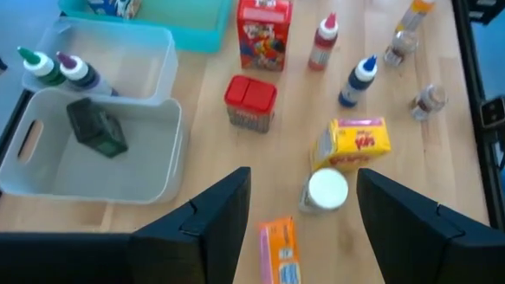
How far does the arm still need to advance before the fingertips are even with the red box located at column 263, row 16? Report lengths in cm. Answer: Looks like 31.2 centimeters.
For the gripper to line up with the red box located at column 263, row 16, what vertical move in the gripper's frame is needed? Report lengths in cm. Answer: Moving 7.2 centimeters up aligns it.
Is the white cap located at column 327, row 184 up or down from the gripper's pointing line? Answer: It's down in the gripper's frame.
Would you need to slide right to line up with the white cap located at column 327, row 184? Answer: yes
